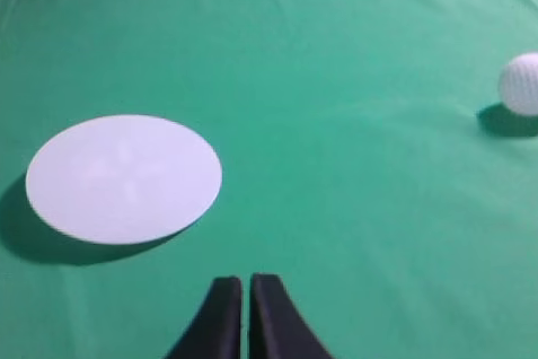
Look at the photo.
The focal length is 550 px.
(1) To get my fingers lined up with the round white plate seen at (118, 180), which way and how far do I move sideways? [meters]
Solution: 0.077m to the left
(2) lateral/vertical alignment correction for the white dimpled ball
[meters]
Solution: 0.176m to the right, 0.000m up
(3) how far ahead of the gripper tips is the round white plate along its axis
[meters]
Solution: About 0.214m
(4) How much reach is still needed along the approach axis to get level with the white dimpled ball? [meters]
Solution: About 0.237m
